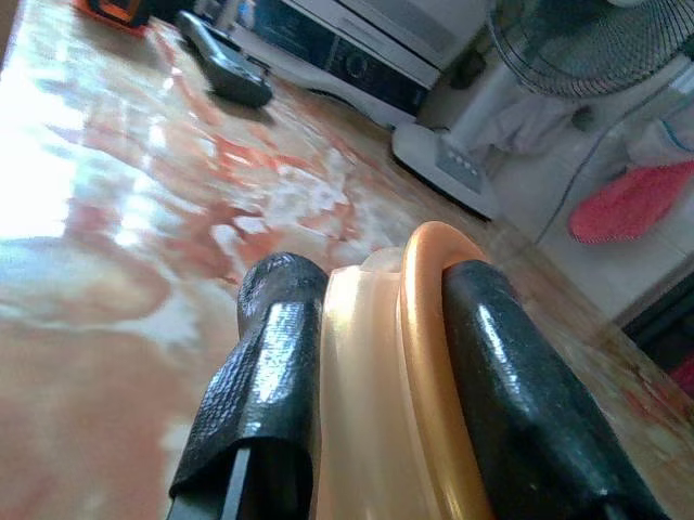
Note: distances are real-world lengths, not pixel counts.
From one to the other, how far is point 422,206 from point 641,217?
0.505 metres

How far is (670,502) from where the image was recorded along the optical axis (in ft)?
1.375

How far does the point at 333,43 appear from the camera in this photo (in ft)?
2.876

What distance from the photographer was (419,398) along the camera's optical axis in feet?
0.229

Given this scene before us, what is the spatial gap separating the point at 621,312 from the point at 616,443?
99.1 centimetres

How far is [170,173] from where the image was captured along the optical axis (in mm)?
339

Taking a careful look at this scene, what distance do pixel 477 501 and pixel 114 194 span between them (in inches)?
11.47

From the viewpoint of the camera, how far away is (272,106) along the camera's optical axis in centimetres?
60.1

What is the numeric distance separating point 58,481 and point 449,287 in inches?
6.16

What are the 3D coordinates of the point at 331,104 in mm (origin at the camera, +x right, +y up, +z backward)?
(-36, 280, -790)

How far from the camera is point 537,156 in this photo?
3.304ft

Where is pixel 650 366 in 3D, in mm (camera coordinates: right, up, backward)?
(532, -191, -776)

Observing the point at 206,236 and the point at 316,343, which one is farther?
the point at 206,236

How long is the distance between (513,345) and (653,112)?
0.981 metres

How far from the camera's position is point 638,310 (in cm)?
88.4

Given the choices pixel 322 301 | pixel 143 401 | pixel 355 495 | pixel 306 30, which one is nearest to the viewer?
pixel 355 495

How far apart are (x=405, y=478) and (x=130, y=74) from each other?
1.607 feet

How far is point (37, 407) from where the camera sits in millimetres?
167

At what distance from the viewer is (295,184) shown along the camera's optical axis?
0.450 metres

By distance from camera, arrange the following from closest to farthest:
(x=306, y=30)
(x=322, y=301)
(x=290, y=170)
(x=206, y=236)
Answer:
(x=322, y=301) < (x=206, y=236) < (x=290, y=170) < (x=306, y=30)

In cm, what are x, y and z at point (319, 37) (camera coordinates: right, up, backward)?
(-6.3, 43.6, -85.5)

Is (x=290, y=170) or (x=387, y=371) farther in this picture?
(x=290, y=170)

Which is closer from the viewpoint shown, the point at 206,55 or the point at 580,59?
the point at 206,55
